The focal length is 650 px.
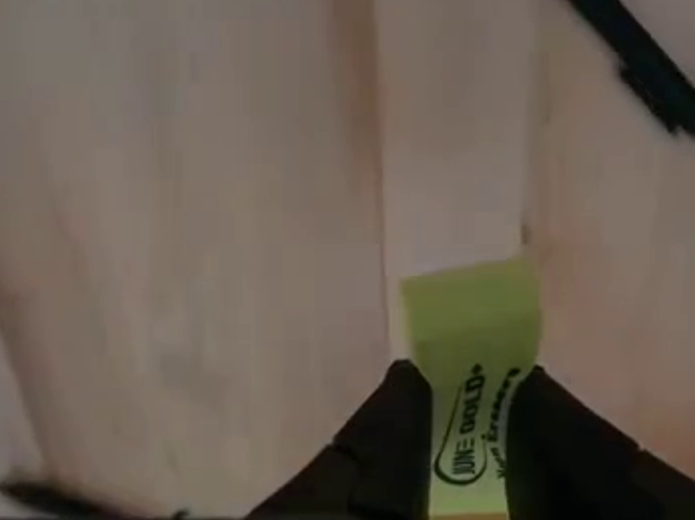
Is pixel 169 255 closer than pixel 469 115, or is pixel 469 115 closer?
pixel 469 115

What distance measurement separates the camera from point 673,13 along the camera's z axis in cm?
19.3

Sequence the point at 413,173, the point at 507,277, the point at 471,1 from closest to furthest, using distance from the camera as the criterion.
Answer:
1. the point at 507,277
2. the point at 471,1
3. the point at 413,173

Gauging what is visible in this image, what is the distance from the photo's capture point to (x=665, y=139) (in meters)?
0.207

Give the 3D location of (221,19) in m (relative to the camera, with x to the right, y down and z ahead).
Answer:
(-0.037, -0.072, 0.202)

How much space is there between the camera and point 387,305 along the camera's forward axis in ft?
0.770

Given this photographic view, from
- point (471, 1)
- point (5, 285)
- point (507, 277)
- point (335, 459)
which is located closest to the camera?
point (335, 459)

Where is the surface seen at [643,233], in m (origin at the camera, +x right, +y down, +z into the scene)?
(0.105, -0.010, 0.220)

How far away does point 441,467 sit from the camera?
0.104m

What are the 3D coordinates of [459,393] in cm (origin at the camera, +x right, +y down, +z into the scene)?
(1.8, 2.1, 9.9)

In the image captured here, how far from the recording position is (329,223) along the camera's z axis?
224mm

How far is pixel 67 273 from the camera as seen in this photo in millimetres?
236

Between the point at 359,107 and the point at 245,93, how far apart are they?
3.6cm

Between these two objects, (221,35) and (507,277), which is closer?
(507,277)

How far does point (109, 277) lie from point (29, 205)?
0.112 ft

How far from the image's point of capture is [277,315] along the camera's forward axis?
9.37 inches

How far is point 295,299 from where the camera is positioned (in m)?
0.236

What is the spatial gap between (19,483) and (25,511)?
0.049ft

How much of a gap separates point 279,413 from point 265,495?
42 mm

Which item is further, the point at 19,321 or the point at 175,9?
the point at 19,321

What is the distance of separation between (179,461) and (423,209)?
0.142 meters

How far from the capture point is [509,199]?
21.8cm

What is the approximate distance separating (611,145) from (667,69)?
0.028m
